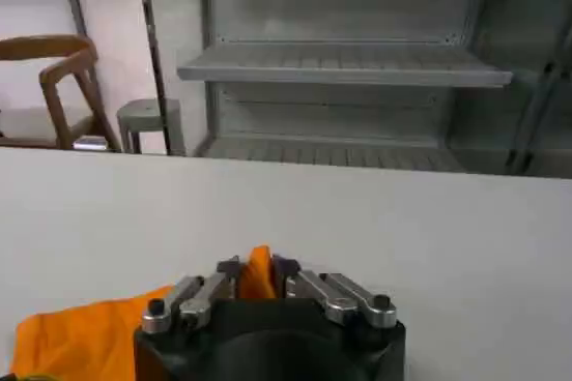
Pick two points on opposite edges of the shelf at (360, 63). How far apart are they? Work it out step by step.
Real span ≈ 86.7 cm
Opposite edges: (191, 60), (492, 66)
Apparent span = √((492 − 191)² + (66 − 60)²) = 301 px
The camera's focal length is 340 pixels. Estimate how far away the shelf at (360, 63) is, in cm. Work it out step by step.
Distance from the camera = focal length × real span / apparent span = 340 × 86.7 / 301 = 97.9 cm
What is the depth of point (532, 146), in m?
0.83
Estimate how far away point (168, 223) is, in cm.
27.0
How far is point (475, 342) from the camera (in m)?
0.18
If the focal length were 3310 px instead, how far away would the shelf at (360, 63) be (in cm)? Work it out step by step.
Distance from the camera = focal length × real span / apparent span = 3310 × 86.7 / 301 = 953.4 cm
